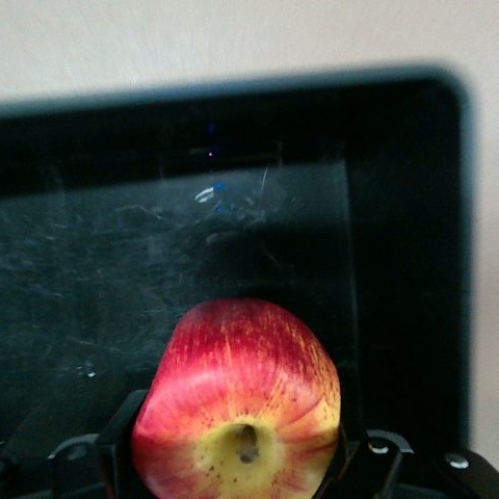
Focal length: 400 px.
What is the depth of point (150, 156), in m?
0.20
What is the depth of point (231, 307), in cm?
14.4
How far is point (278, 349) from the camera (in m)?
0.12
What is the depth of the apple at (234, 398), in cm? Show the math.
Actual size ≈ 6.0 cm
Endpoints: (146, 398), (340, 398)
Size in pixels = 340 − 146 = 194 px
Depth = focal length × actual size ÷ size in pixels = 400 × 6.0 ÷ 194 = 12.4 cm
